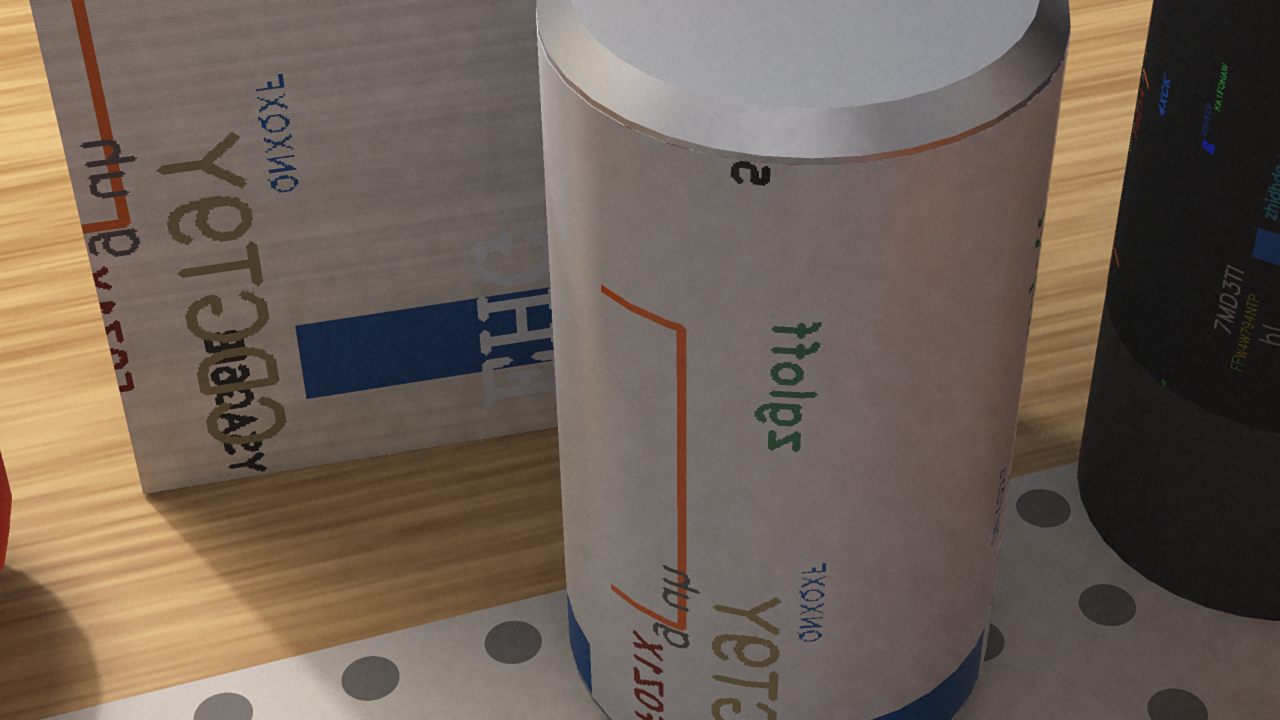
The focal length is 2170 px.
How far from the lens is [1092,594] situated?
35.4cm

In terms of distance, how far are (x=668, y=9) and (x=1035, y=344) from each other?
16.1cm

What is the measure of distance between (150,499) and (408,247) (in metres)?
0.07

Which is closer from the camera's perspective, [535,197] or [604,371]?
[604,371]

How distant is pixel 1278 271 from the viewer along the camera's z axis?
1.003 ft

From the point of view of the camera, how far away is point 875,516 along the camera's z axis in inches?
11.21

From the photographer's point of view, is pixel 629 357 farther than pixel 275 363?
No

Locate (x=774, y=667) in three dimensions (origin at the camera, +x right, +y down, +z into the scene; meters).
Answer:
(0.019, 0.043, 0.302)

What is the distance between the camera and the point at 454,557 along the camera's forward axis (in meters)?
0.36

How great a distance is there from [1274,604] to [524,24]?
15.0 cm

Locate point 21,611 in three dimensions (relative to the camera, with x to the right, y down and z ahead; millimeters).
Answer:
(-101, 41, 355)

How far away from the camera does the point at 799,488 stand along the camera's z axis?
0.916 feet

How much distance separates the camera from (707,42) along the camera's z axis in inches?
10.07

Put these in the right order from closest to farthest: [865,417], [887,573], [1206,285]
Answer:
[865,417] < [887,573] < [1206,285]

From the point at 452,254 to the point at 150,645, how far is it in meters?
0.08

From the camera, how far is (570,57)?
10.19 inches

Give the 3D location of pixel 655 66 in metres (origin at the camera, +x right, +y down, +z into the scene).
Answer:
(0.002, -0.034, 0.252)

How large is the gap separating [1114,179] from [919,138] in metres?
0.20

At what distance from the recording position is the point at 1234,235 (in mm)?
307

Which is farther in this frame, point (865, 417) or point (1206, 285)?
point (1206, 285)

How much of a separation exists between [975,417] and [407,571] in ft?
0.38

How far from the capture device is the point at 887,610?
0.30m

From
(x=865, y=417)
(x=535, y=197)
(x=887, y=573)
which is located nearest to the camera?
(x=865, y=417)
